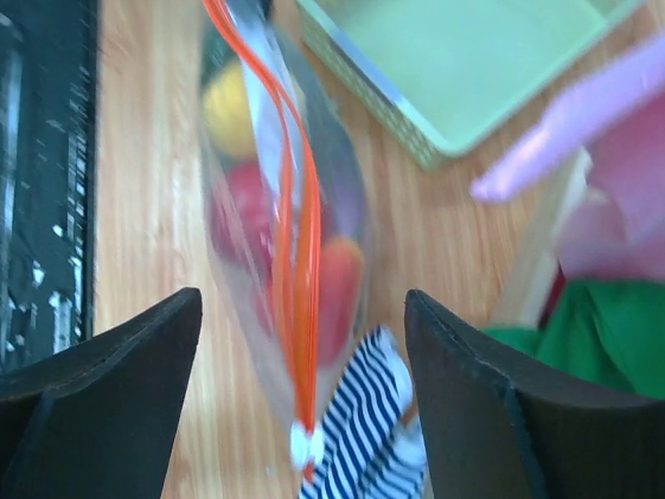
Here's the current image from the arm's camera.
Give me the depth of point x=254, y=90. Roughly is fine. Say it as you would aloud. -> two hundred thirty-two millimetres
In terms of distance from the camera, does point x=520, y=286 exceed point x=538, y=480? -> yes
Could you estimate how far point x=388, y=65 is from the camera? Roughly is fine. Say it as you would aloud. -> four hundred sixty-five millimetres
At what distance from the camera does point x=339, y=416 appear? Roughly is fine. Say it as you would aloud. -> three hundred eighty-five millimetres
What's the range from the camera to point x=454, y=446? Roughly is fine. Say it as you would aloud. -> ninety-eight millimetres
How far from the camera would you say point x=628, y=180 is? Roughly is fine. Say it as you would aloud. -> two hundred twenty-four millimetres
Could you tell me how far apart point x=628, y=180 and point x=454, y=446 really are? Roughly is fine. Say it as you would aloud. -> one hundred eighty-eight millimetres
